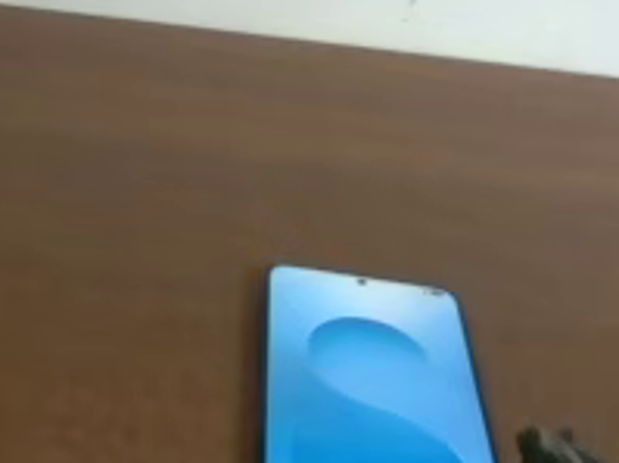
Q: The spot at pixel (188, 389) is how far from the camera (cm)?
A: 35.9
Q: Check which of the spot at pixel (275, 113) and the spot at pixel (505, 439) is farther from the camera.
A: spot at pixel (275, 113)
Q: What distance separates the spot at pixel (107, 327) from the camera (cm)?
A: 37.4
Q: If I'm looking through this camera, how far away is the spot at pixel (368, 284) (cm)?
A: 42.1
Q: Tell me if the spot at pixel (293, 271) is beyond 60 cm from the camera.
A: no
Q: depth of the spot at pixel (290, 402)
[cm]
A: 35.8
